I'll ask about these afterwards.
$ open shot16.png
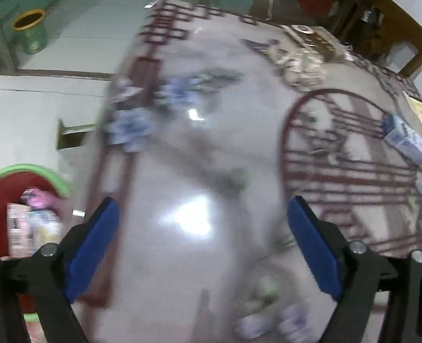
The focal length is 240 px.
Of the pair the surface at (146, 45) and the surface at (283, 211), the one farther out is the surface at (146, 45).
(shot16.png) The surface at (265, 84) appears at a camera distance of 0.381 meters.
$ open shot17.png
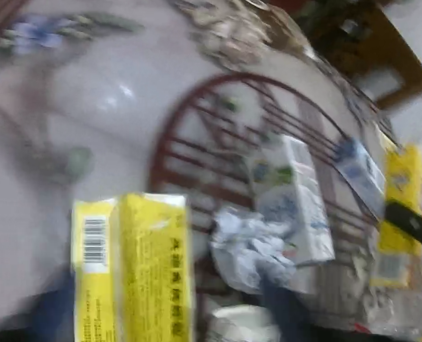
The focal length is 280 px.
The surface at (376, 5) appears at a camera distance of 0.729 meters.
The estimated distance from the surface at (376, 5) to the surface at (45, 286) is 1.116 meters.
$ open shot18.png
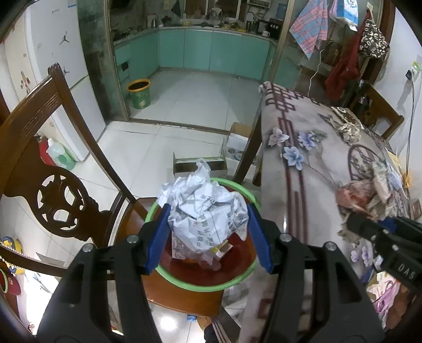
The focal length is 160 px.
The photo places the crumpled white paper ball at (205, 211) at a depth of 0.107 meters.
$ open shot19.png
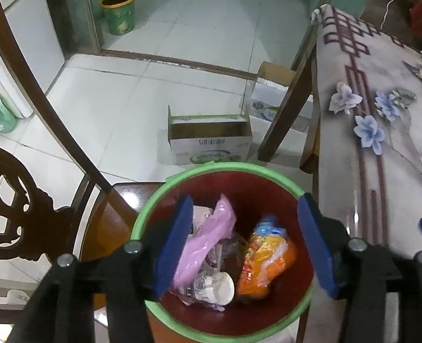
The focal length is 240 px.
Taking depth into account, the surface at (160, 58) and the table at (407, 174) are 1.405 meters apart.
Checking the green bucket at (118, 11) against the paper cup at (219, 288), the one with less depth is the paper cup.
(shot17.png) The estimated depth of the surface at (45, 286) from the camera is 0.143 meters.
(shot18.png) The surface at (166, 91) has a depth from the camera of 1.837 meters.
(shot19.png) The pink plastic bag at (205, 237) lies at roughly 0.326 meters from the camera.
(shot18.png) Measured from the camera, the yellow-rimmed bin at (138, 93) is 1.443 meters away.
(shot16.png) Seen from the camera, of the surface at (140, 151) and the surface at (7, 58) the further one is the surface at (7, 58).
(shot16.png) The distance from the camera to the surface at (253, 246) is 0.255 meters.
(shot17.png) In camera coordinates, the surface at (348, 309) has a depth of 0.288 meters.
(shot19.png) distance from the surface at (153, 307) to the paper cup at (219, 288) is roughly 0.103 meters
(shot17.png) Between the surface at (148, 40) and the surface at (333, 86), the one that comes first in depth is the surface at (148, 40).
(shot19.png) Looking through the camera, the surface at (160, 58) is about 1.336 meters away.
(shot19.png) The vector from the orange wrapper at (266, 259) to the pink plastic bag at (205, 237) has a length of 0.087 meters.
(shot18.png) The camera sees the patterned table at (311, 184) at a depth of 0.292 meters.
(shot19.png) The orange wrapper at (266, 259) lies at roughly 0.309 meters from the camera.
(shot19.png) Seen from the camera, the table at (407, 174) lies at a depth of 0.262 meters.
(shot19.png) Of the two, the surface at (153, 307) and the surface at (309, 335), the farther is the surface at (153, 307).
